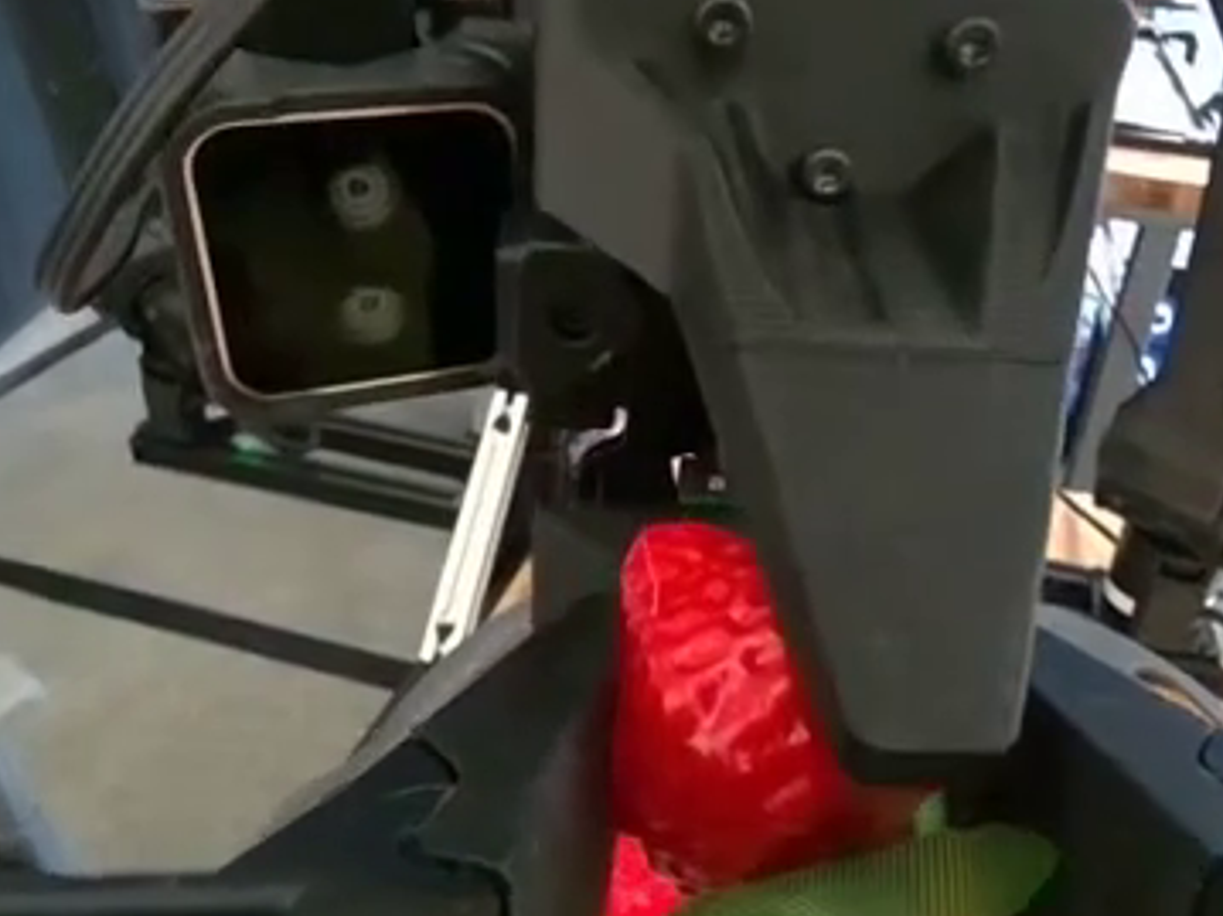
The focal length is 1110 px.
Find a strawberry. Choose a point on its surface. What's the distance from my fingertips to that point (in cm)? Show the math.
Where the fingertips would meet: pixel (802, 653), depth ≈ 10.9 cm
Strawberry: pixel (737, 798), depth ≈ 8.4 cm
Ahead = object depth - fingertip depth = 8.4 - 10.9 = -2.5 cm
Right of the fingertips ≈ -0.7 cm
Down from the fingertips ≈ 0.7 cm
Straight-line distance = √(ahead² + right² + down²) = √((-2.5)² + (-0.7)² + 0.7²) = 2.7 cm
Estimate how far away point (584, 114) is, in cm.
10.4
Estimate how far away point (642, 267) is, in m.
0.11
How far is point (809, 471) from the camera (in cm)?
8.2
